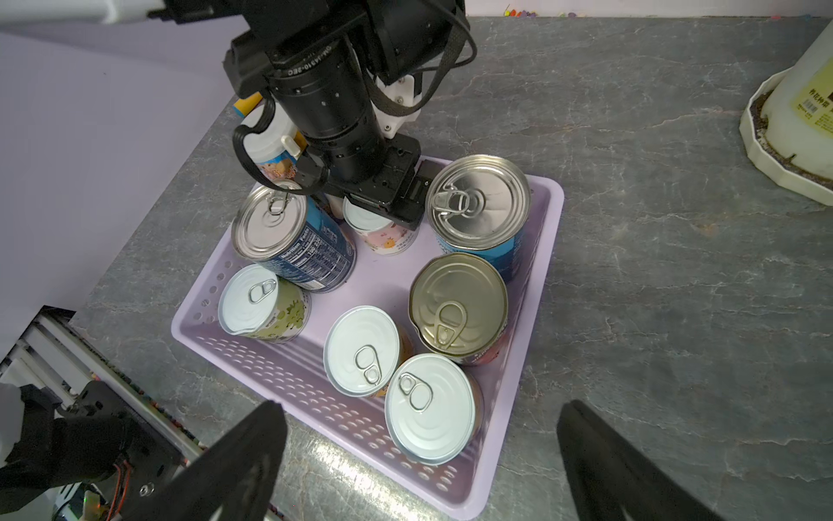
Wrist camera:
| the blue soup can at (284, 234)_width | 77 mm |
| the pale-lidded can at (458, 302) span across | 73 mm |
| farther from lens, the pale-lidded can at (458, 302) or the blue soup can at (284, 234) | The blue soup can |
